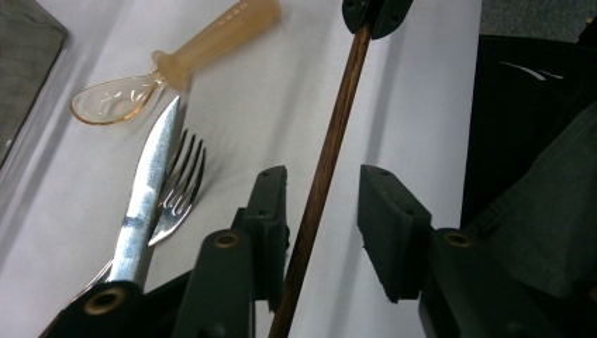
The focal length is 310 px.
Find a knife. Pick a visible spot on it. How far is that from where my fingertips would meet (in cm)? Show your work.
Where the fingertips would meet: pixel (326, 186), depth ≈ 11.2 cm
Knife: pixel (135, 228), depth ≈ 15.4 cm
Forward = object depth - fingertip depth = 15.4 - 11.2 = 4.2 cm
Right of the fingertips ≈ -9.3 cm
Down from the fingertips ≈ 2.4 cm
Distance = √(forward² + right² + down²) = √(4.2² + (-9.3)² + 2.4²) = 10.5 cm
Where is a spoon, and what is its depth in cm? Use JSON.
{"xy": [110, 102], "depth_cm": 18.0}
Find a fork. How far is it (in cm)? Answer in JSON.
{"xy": [180, 186], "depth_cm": 16.2}
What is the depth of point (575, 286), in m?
0.19
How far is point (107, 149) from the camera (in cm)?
17.2
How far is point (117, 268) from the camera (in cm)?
14.7
